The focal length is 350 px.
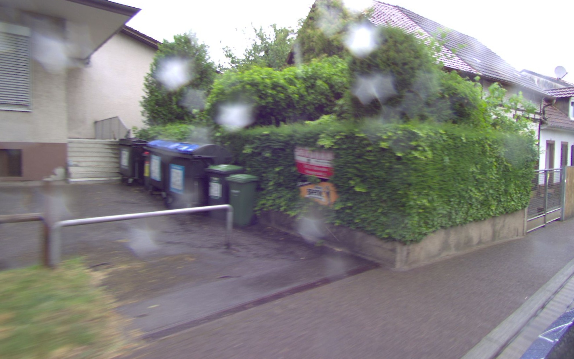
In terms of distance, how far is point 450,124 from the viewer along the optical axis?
5109 millimetres

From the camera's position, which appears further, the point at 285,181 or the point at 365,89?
the point at 285,181

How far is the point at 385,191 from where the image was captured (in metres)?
4.79

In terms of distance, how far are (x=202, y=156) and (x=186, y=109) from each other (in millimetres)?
5436

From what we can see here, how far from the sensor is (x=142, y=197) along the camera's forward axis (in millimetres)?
8484

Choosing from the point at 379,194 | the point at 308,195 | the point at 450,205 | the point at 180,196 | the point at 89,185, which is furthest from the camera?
the point at 89,185

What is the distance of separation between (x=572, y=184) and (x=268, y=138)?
31.4ft

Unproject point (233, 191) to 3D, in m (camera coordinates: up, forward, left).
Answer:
(-0.22, 6.66, 1.03)

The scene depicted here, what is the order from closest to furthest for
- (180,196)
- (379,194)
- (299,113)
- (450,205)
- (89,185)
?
(379,194)
(450,205)
(180,196)
(299,113)
(89,185)

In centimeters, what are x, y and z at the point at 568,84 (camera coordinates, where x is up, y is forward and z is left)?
(593, 2303, -1816)

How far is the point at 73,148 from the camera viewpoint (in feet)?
37.4

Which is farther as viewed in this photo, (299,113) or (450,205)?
(299,113)

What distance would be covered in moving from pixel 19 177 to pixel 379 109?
10294 mm

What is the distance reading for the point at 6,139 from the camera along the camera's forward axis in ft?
31.1

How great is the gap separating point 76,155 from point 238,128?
23.2ft

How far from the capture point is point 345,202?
5.28 meters

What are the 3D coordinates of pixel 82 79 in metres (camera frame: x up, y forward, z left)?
(4.30, 14.92, 9.15)

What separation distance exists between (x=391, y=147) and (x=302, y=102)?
367 cm

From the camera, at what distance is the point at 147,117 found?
38.4 ft

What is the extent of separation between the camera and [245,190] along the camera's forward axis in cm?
651

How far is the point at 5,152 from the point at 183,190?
637cm

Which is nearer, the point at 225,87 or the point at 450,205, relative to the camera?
the point at 450,205

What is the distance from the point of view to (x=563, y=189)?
10.2 m
